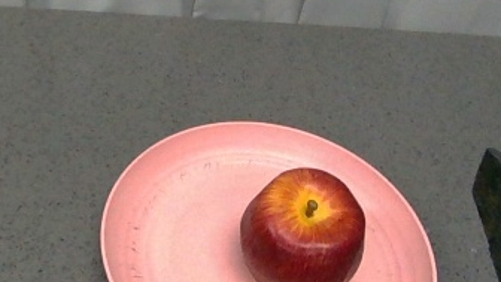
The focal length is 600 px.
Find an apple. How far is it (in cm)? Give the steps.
Position in the image: (304, 223)
Edge pixels: (260, 191), (348, 280)
Span in the image = √((348 - 260)² + (280 - 191)²) = 125 px
Real span ≈ 7.4 cm
Depth = focal length · real span / span in the image = 600 · 7.4 / 125 = 35.5 cm
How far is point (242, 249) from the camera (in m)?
0.386
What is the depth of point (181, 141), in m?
0.484
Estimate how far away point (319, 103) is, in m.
0.583
